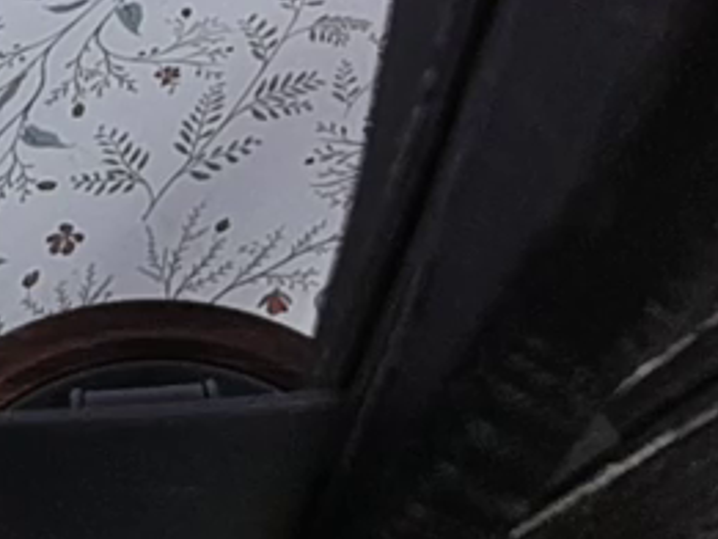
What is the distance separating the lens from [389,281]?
57 mm

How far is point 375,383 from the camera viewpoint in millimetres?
57

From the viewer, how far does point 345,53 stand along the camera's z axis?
0.441 m

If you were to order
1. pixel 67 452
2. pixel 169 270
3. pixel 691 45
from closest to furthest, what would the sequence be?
pixel 691 45, pixel 67 452, pixel 169 270

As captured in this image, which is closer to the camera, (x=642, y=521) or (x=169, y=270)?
(x=642, y=521)

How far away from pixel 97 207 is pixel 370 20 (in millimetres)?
165

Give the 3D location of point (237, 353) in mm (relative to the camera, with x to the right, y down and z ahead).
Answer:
(-18, 12, 138)

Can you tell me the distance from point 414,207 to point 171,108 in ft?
1.283

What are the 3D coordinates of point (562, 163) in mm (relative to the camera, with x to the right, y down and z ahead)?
(9, -5, 41)

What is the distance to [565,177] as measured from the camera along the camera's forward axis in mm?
41

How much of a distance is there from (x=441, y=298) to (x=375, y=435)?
1.1 cm

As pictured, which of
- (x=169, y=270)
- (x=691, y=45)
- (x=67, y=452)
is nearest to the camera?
(x=691, y=45)

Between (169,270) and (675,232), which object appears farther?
(169,270)

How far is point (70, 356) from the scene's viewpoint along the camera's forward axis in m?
0.131

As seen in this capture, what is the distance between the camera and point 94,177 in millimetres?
406

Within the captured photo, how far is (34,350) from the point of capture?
13.1cm

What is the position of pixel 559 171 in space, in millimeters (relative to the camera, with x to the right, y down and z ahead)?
(9, -4, 41)

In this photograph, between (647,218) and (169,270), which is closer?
(647,218)

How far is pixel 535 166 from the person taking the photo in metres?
0.043

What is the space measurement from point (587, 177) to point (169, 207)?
0.361 metres

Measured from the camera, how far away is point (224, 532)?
0.061 m

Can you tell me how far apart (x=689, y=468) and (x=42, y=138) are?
0.408m

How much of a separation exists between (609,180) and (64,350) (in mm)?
107
